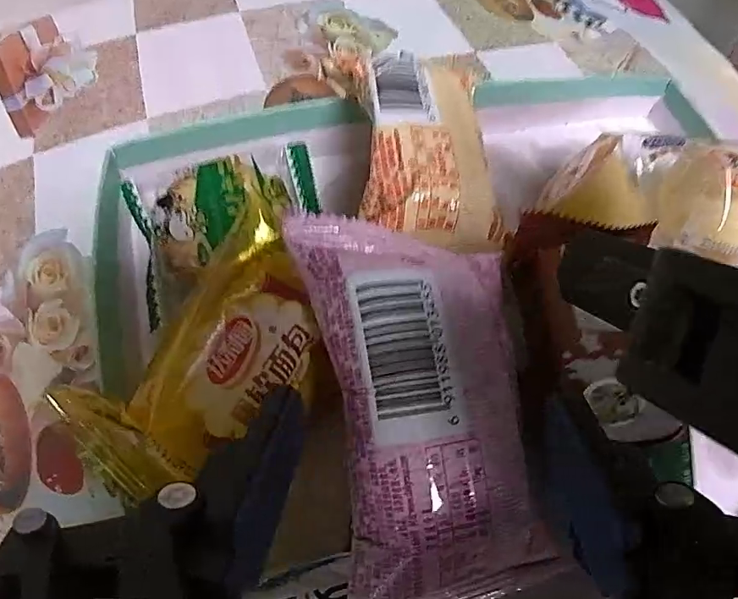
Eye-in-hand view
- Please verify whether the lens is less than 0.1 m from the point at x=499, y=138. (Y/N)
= N
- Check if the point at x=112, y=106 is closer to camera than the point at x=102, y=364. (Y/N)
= N
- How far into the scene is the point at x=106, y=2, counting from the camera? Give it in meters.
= 0.249
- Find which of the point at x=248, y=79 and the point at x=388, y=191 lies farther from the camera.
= point at x=248, y=79
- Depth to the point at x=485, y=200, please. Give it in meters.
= 0.153
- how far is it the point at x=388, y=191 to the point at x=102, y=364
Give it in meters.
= 0.104
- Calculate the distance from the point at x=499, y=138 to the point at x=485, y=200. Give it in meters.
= 0.098
